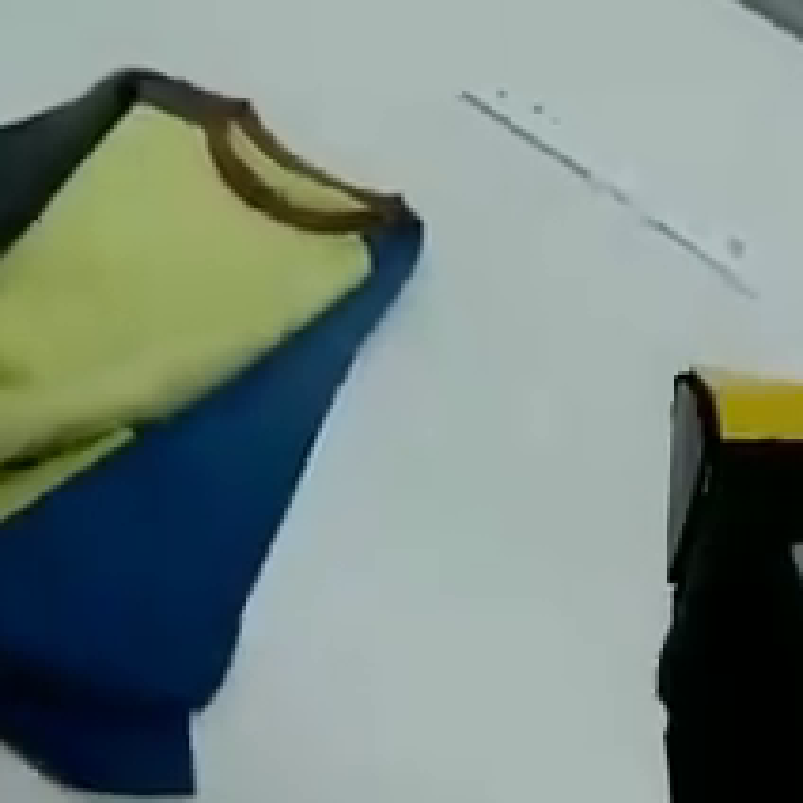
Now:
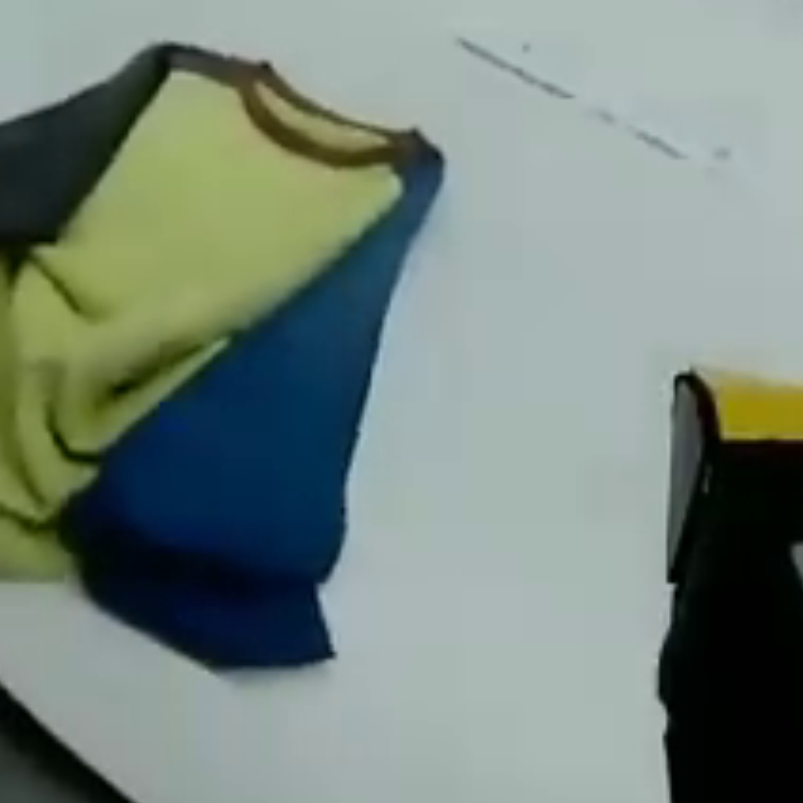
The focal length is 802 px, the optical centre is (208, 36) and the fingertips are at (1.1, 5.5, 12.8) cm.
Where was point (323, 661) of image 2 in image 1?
[186, 796]
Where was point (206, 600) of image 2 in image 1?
[63, 716]
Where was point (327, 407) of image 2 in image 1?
[240, 514]
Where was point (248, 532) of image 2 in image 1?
[120, 647]
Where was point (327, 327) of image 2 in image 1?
[257, 420]
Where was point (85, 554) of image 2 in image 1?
out of view
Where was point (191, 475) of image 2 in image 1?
[67, 577]
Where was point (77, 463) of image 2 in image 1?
out of view
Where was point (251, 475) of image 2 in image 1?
[137, 583]
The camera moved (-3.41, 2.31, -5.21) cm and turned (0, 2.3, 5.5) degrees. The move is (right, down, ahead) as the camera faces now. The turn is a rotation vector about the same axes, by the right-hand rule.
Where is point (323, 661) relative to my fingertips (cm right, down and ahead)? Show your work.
In image 1: (186, 796)
Lens distortion: too large to triangulate
Depth by eye ≈ 23.4 cm
Right of the camera ≈ 4.4 cm
Down from the camera ≈ 23.8 cm
Offset = (right, down, depth) − fingertips = (4.4, 23.8, 23.4) − (1.1, 5.5, 12.8) = (3.3, 18.3, 10.6) cm
Between the fingers? no
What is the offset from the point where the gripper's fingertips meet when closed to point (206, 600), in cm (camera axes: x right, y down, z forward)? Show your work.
In image 1: (63, 716)
Lens distortion: too large to triangulate
Depth by eye ≈ 24.6 cm
Right of the camera ≈ -0.1 cm
Down from the camera ≈ 21.1 cm
Offset = (right, down, depth) − fingertips = (-0.1, 21.1, 24.6) − (1.1, 5.5, 12.8) = (-1.2, 15.6, 11.8) cm
Between the fingers? no
